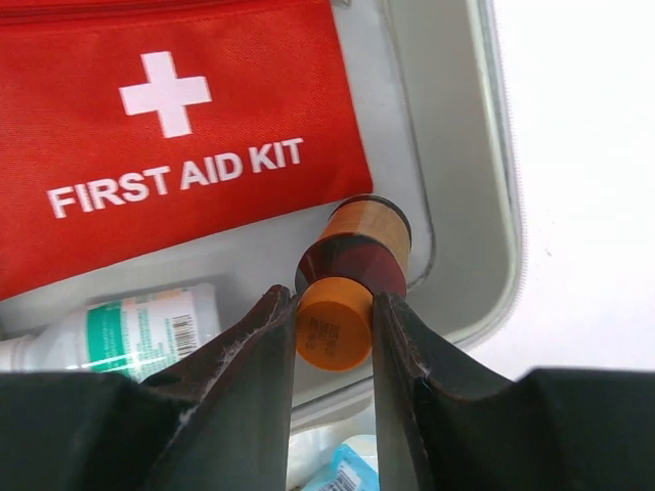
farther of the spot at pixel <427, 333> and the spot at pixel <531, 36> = The spot at pixel <531, 36>.
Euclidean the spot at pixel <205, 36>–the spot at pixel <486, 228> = 0.163 m.
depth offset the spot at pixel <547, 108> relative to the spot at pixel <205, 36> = 0.108 m.
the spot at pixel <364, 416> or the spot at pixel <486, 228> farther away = The spot at pixel <364, 416>.
